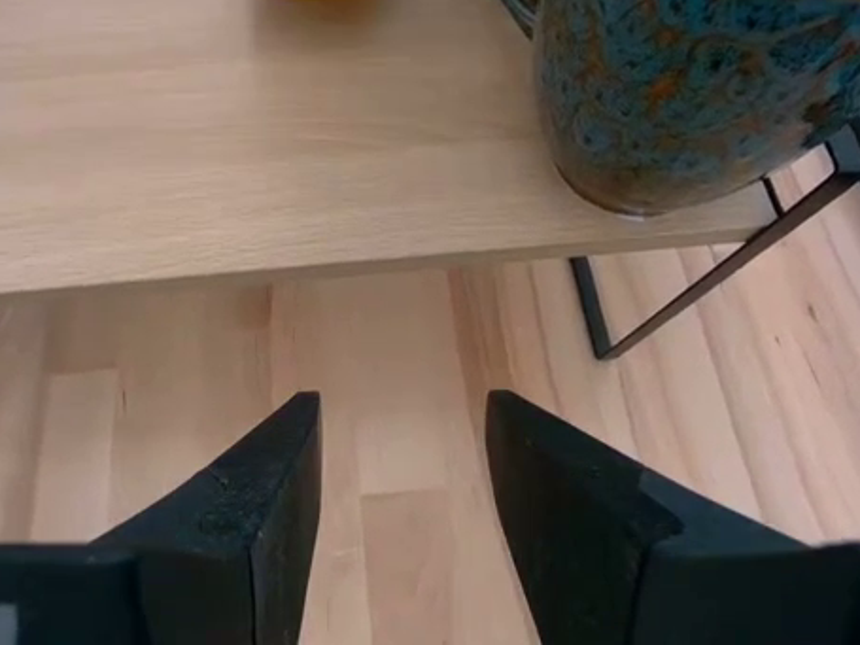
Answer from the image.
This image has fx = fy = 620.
### If the robot's other arm moved the handle at [518, 8] into line with this gripper, toward which side of the image would it move it?
left

### Does the straight-line distance between the gripper's fingertips and the dark mug at [711, 61] exceed 90 millimetres? True or false?
true

### The handle at [518, 8] is fixed in place. Closer to the camera or farther from it: which way does the dark mug at [711, 61] have to go to reach it?
farther

